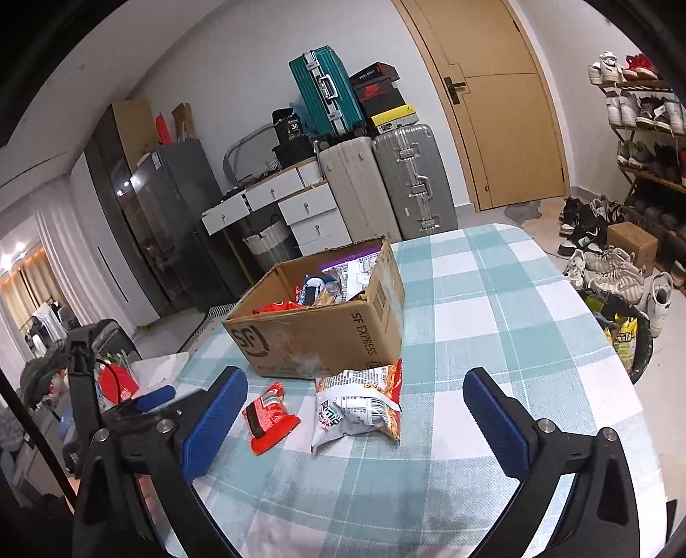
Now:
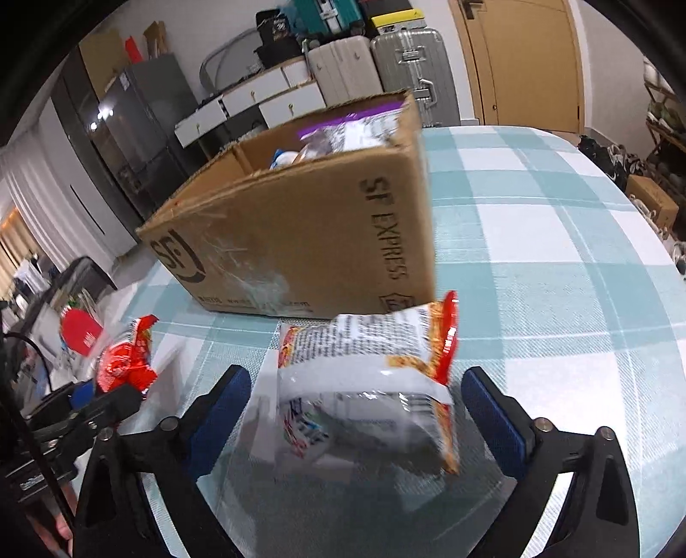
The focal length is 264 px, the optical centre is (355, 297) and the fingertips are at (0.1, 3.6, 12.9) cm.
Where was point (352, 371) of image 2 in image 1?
[349, 389]
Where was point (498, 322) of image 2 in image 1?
[434, 374]
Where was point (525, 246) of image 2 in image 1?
[459, 328]
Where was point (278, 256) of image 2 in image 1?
[316, 344]
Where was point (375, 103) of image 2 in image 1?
[366, 246]
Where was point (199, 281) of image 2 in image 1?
[262, 356]
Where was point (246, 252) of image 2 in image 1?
[299, 342]
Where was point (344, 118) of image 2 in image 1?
[347, 258]
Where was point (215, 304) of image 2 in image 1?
[269, 371]
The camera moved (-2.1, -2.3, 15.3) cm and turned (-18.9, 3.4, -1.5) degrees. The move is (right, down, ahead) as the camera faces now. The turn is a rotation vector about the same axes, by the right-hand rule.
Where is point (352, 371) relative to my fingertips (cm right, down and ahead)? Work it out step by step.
In image 1: (349, 389)
Lens distortion: too large to triangulate
Depth ≈ 9.8 cm
Right of the camera = (x - centre x) * depth / focal length = (352 - 355) * 9.8 / 264 = -0.1 cm
Down from the camera = (y - centre y) * depth / focal length = (371 - 297) * 9.8 / 264 = 2.7 cm
Offset = (right, down, depth) - fingertips = (-0.1, 2.7, 9.8) - (0.1, 3.6, 12.9) = (-0.2, -0.9, -3.1) cm
Between the fingers? maybe
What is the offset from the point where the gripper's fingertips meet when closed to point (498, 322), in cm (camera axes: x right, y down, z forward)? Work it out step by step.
In image 1: (434, 374)
Lens distortion: too large to triangulate
Depth ≈ 15.0 cm
Right of the camera ≈ 9.2 cm
Down from the camera ≈ 1.6 cm
Offset = (right, down, depth) - fingertips = (9.2, 1.6, 15.0) - (0.1, 3.6, 12.9) = (9.1, -2.0, 2.1) cm
Between the fingers? no
